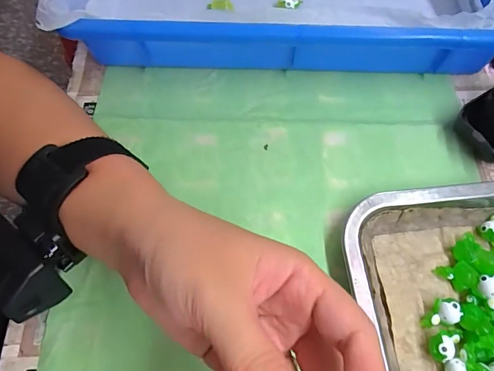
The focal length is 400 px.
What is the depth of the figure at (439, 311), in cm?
24.9
